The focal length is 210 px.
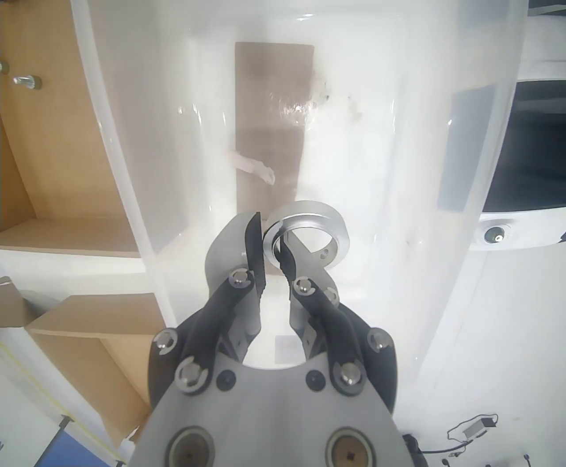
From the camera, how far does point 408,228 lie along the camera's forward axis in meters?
0.21

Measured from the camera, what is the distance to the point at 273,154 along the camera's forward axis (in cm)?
19.1

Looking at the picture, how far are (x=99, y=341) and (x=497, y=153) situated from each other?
0.57 m

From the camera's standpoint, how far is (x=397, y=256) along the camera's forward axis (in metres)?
0.22

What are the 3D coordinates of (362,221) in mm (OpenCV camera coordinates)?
(88, -12, 211)

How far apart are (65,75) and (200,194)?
0.16 m

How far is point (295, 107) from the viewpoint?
0.570 ft

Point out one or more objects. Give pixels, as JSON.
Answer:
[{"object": "silver metal ring", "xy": [335, 243]}]

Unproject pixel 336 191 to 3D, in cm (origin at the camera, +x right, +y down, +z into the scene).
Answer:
(5.9, -4.0, 20.1)

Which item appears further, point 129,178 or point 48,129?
point 48,129

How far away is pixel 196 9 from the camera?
149 millimetres

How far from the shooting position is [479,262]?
236 millimetres

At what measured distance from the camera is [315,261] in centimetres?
10.9

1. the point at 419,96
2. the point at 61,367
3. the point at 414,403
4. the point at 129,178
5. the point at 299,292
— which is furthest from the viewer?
the point at 414,403

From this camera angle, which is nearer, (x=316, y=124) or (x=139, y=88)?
(x=139, y=88)

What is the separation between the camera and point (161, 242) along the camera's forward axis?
0.16m

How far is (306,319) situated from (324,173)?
146 millimetres

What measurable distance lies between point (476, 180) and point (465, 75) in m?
0.09
